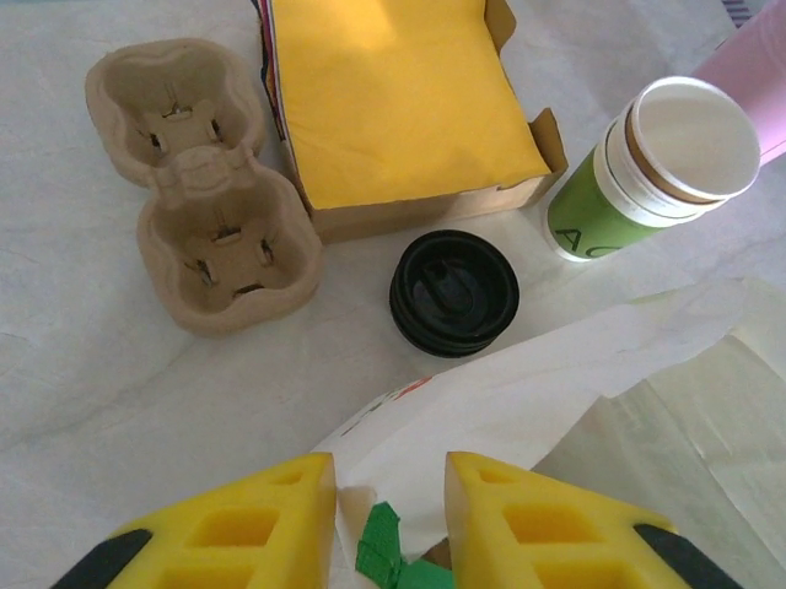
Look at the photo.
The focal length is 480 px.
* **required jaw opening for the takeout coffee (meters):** 0.08
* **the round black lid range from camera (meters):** 0.36
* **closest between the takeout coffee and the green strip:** green strip
